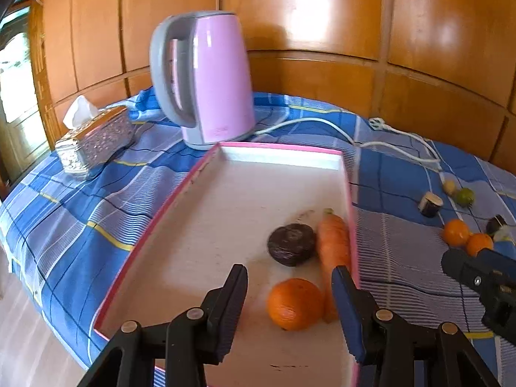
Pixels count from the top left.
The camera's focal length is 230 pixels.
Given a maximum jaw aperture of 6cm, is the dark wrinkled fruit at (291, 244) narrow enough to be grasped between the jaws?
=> Yes.
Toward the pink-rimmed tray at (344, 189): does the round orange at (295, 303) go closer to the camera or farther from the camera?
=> Farther.
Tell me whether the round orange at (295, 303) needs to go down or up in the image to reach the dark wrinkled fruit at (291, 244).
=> Up.
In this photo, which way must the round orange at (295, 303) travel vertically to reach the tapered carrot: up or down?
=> Up.
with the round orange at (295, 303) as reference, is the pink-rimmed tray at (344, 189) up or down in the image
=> Up.
